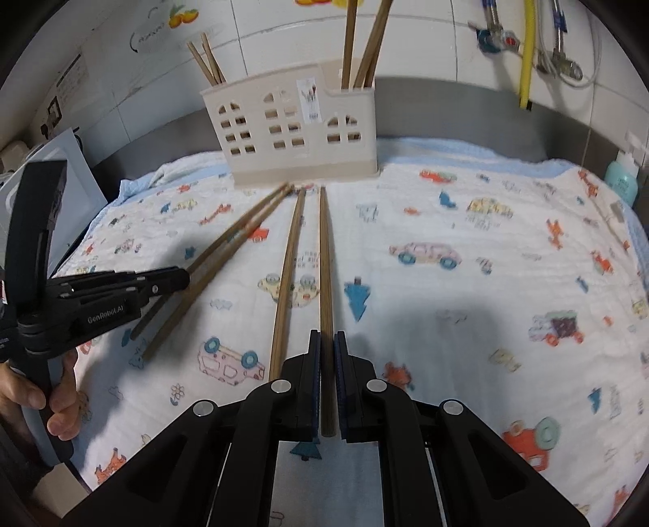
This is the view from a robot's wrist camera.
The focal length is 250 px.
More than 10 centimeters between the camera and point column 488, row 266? Yep.
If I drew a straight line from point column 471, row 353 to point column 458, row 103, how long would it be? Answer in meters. Approximately 0.355 meters.
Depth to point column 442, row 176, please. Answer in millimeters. Approximately 259 millimeters.
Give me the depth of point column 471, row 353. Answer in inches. Approximately 4.9 inches.
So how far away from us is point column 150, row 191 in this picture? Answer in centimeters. Approximately 39.0 centimeters.
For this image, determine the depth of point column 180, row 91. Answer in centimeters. Approximately 30.6 centimeters.
